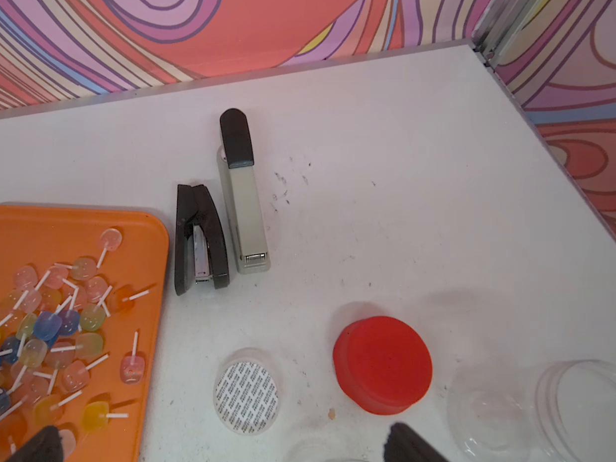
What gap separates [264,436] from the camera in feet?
0.849

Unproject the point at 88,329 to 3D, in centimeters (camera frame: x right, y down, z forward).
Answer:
(-19.6, 8.3, 25.9)

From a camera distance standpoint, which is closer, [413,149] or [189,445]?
[189,445]

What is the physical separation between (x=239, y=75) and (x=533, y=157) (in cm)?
36.1

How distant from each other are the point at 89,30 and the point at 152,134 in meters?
0.136

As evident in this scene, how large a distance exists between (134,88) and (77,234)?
0.232 metres

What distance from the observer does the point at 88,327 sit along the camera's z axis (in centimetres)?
25.9

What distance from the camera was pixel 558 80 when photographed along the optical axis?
0.516 meters

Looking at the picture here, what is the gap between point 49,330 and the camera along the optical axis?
0.244 metres

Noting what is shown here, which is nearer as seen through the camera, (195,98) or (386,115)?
(195,98)

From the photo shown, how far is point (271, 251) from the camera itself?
33.6 centimetres

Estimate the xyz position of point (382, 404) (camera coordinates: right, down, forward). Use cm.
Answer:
(5.3, 12.3, 26.6)

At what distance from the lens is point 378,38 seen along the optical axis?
524mm

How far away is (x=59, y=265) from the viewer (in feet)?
0.915

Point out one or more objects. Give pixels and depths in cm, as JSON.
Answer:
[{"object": "candies", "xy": [41, 331], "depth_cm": 24.1}, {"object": "lid", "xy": [381, 364], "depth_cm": 27.6}, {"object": "seal disc", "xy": [247, 390], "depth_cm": 27.0}, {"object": "stapler", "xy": [200, 242], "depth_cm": 30.2}]

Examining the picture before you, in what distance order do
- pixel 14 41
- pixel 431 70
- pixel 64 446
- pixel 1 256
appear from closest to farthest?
pixel 64 446 < pixel 1 256 < pixel 14 41 < pixel 431 70

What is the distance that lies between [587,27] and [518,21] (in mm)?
86

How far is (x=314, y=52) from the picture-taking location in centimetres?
50.1
